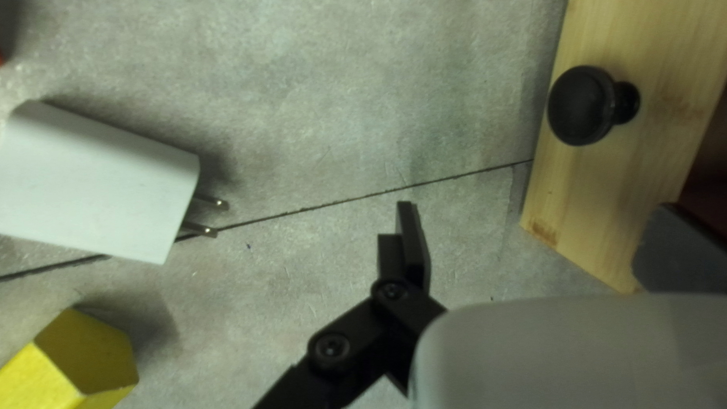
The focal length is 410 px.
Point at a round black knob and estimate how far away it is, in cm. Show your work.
Position in the image: (592, 102)
Edges: (569, 69), (608, 131)
Span in the image = √((608 − 569)² + (131 − 69)²) = 73 px
Physical span ≈ 3.0 cm
Depth = focal length × physical span ÷ span in the image = 410 × 3.0 ÷ 73 = 16.8 cm
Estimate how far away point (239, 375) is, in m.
0.212
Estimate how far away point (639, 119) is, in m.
0.158
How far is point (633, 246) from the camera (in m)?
0.170
